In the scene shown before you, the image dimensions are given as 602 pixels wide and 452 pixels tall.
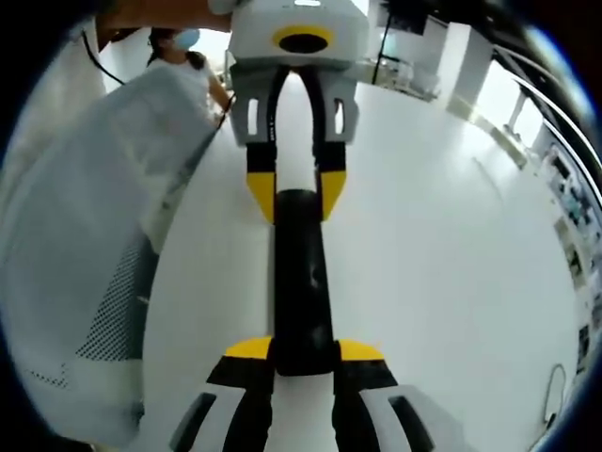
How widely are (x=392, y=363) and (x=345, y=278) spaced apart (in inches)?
3.05

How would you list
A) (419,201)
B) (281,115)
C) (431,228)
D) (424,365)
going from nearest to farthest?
1. (424,365)
2. (431,228)
3. (419,201)
4. (281,115)

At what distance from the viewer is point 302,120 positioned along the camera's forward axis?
292mm

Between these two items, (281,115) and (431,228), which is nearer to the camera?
(431,228)

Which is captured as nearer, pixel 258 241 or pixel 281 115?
pixel 258 241

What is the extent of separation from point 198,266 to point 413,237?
198 millimetres

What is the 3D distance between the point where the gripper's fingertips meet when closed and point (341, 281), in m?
0.04

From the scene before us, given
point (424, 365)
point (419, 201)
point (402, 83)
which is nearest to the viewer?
point (424, 365)

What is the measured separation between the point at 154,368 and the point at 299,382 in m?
0.11

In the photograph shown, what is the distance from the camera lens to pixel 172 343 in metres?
0.11

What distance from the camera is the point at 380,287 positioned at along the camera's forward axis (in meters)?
0.15

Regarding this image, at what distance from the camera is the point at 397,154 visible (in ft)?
0.85

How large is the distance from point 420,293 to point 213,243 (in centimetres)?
18.2

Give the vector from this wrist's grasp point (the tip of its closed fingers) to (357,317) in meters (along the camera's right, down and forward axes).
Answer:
(0.029, 0.000, 0.006)

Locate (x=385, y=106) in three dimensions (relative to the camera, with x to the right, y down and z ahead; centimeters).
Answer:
(21.6, -35.2, 40.1)

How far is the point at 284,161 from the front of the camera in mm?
221

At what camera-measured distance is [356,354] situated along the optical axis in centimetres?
8.4

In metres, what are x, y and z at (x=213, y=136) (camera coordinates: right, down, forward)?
(-0.144, -0.170, 0.265)

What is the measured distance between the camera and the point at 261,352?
0.279ft

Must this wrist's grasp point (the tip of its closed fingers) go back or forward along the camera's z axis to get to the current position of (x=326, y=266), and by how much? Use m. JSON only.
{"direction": "forward", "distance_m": 0.027}

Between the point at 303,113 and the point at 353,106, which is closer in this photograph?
the point at 353,106

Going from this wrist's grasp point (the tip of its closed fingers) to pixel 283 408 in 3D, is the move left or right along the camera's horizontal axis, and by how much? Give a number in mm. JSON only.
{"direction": "left", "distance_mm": 24}

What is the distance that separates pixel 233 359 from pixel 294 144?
0.25 metres

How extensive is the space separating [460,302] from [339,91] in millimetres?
210

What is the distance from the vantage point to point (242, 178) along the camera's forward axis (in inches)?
7.92

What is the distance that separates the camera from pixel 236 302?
133 mm

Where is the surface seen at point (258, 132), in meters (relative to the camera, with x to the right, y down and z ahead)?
(-0.032, -0.078, 0.124)
